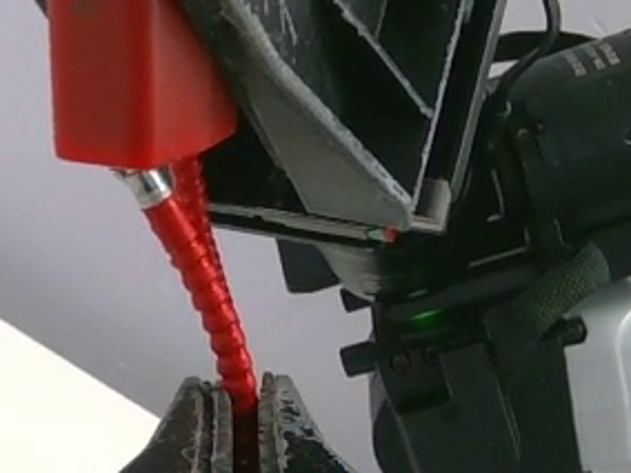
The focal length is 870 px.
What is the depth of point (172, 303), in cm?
62.0
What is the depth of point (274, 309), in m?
0.625
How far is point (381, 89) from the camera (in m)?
0.168
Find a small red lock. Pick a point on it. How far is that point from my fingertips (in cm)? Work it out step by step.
Where the fingertips would meet: at (248, 394), depth: about 14.9 cm
Small red lock: at (141, 89), depth: about 11.6 cm
Ahead = object depth - fingertip depth = 11.6 - 14.9 = -3.3 cm
Right of the fingertips: about -1.4 cm
Down from the fingertips: about -4.4 cm
Distance = sqrt(ahead^2 + right^2 + down^2) = sqrt((-3.3)^2 + (-1.4)^2 + (-4.4)^2) = 5.7 cm
